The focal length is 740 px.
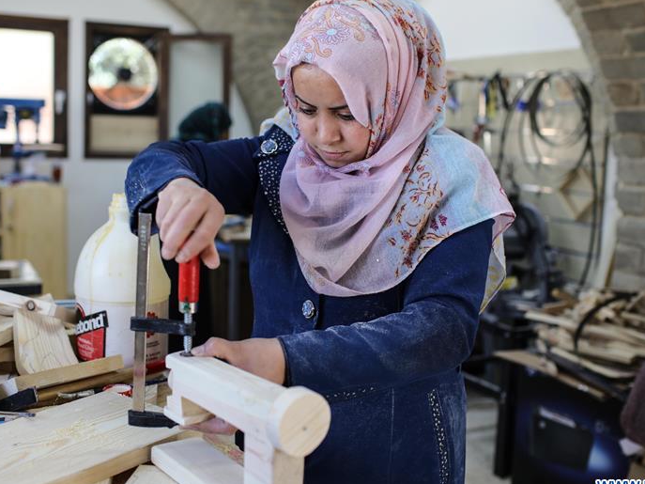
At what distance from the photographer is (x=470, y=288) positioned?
1.12 metres

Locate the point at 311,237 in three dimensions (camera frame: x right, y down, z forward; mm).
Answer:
(-20, -8, 1289)

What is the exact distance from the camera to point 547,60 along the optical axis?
16.7ft

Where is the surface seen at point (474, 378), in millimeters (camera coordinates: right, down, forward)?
(857, 767, 4191)

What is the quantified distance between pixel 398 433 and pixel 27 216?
5.58 metres

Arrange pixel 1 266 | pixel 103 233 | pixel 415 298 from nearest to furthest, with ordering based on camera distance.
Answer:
pixel 415 298, pixel 103 233, pixel 1 266

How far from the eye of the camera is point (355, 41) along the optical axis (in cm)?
121

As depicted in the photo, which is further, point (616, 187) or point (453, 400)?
point (616, 187)

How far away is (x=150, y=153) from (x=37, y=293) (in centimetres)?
152

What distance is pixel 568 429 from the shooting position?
311 centimetres

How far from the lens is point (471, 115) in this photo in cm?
585

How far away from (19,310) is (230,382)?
0.74m

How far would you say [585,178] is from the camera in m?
4.91

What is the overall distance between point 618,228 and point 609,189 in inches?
51.9

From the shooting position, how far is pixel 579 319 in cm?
308

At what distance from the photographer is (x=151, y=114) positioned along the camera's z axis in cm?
741

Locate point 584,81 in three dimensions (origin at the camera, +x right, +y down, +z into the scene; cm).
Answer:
(171, -105, 481)

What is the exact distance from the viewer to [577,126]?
486cm

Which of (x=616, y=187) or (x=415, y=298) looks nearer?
(x=415, y=298)

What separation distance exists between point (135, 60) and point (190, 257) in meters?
6.74

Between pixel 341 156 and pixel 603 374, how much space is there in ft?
6.76

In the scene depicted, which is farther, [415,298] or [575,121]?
[575,121]

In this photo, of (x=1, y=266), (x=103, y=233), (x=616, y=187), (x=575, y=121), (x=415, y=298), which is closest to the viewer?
(x=415, y=298)
